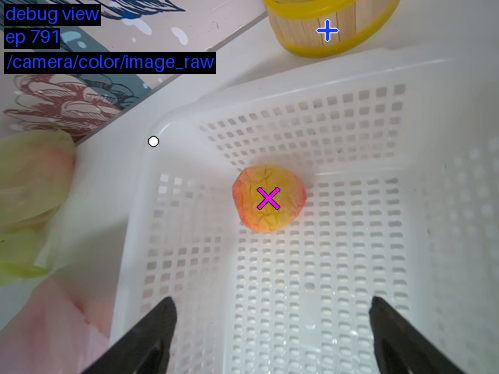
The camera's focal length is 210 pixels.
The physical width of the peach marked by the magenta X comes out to 67 mm.
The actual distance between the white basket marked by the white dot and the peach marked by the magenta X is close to 115 mm.
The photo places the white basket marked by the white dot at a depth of 194 mm.
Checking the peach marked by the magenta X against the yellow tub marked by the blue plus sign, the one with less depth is the peach.
